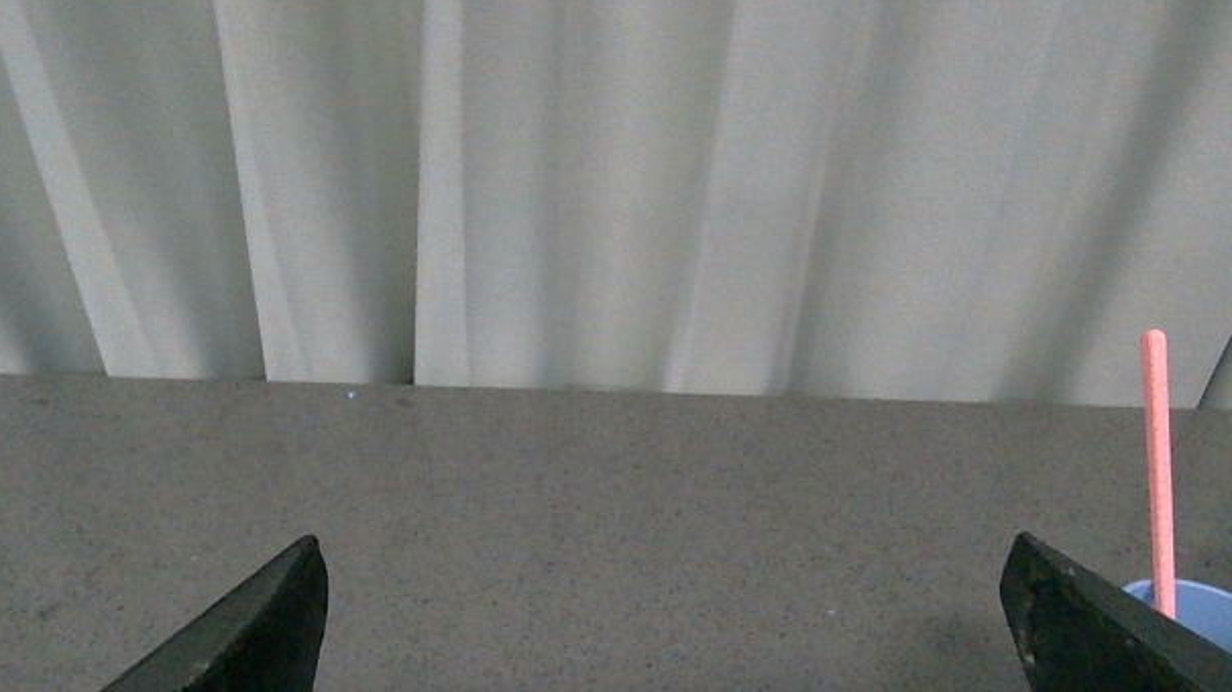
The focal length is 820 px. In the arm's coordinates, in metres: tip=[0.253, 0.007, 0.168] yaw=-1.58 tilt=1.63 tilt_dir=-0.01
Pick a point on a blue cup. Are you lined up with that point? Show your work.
Blue cup: at (1202, 605)
Going straight down, the gripper lands: below the picture
Gap right in the picture ≈ 0.261 m
Gap up in the picture ≈ 0.185 m
Picture right, in the arm's axes = (cos(yaw), sin(yaw)) = (cos(-1.58), sin(-1.58)) = (-0.009, -1.000)
Picture up, in the arm's axes = (-sin(yaw), cos(yaw)) = (1.000, -0.009)
Move = gap right × picture right + gap up × picture up = 0.261 × (-0.009, -1.000) + 0.185 × (1.000, -0.009) = (0.183, -0.263) m
New position = tip + move = (0.253, 0.007) + (0.183, -0.263) = (0.436, -0.256) m
Distance to move = √(0.183² + (-0.263)²) = 0.320 m
Lined up (within 0.02 m)? 0.320 ≥ 0.02, so no
